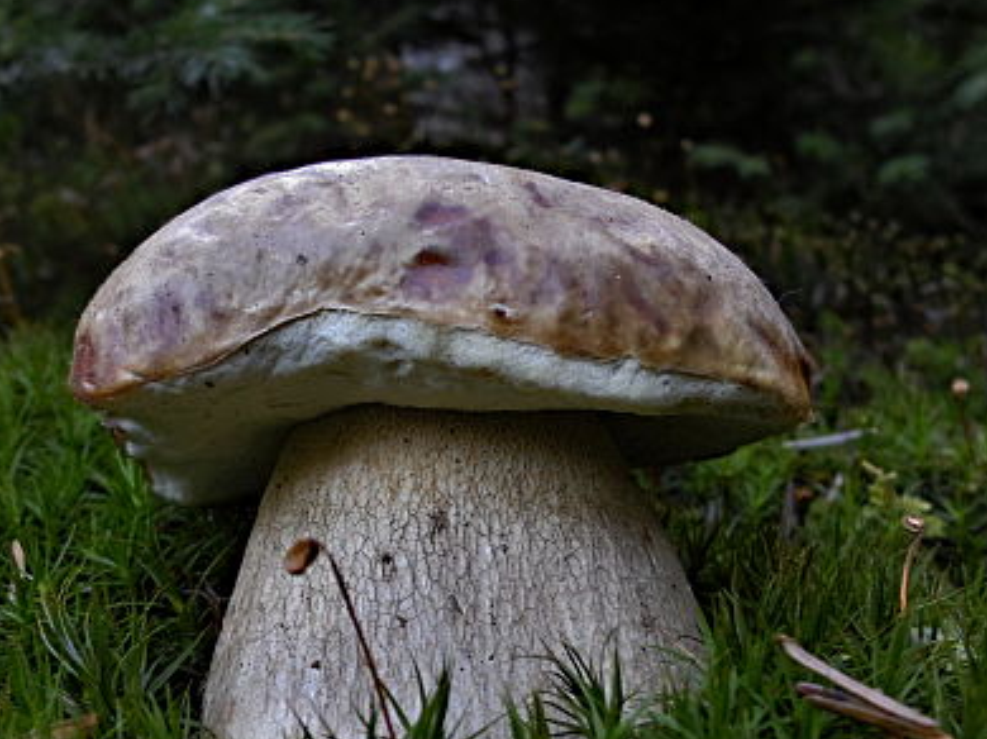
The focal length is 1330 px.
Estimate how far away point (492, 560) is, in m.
0.23
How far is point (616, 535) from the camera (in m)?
0.24
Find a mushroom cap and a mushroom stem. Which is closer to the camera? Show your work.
Mushroom cap: pixel (426, 320), depth ≈ 18.8 cm
Mushroom stem: pixel (444, 578), depth ≈ 22.6 cm
Comparison: 18.8 < 22.6
Answer: mushroom cap
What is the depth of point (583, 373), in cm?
19.4
